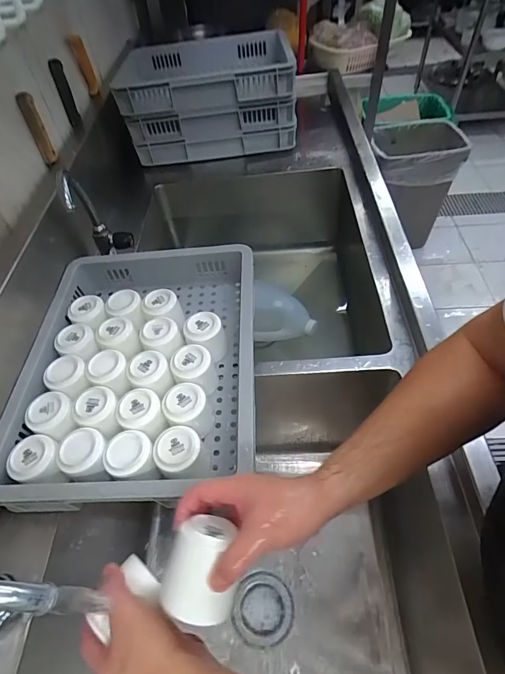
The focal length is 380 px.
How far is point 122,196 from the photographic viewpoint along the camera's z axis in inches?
40.64

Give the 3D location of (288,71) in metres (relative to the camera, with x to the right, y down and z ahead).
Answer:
(0.085, -0.626, 0.901)

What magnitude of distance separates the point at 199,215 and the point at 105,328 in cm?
61.1

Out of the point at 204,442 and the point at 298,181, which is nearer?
the point at 204,442

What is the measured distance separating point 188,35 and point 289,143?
73.5cm

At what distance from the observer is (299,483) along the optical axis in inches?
14.47

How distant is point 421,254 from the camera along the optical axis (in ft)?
6.596

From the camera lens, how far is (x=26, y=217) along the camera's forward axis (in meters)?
0.693

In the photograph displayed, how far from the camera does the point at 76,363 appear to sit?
0.598 meters

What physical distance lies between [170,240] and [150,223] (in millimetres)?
76

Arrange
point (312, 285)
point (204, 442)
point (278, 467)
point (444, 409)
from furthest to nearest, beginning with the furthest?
point (312, 285) → point (278, 467) → point (204, 442) → point (444, 409)

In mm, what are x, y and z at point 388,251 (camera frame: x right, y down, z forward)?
(282, -178, 794)

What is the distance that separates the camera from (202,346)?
59.4 centimetres

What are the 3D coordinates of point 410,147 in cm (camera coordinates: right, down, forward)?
(74.2, -89.2, 179.6)

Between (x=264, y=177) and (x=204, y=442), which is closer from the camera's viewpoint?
(x=204, y=442)

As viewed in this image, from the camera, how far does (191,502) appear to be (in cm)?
37.4

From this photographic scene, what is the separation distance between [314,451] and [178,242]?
0.717m

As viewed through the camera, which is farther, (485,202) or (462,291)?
(485,202)

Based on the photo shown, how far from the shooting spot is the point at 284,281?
45.59 inches

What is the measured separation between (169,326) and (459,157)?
155.4cm

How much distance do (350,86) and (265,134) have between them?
0.591m

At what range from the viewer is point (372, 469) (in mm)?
352

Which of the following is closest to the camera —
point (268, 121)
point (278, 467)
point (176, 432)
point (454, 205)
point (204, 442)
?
point (176, 432)
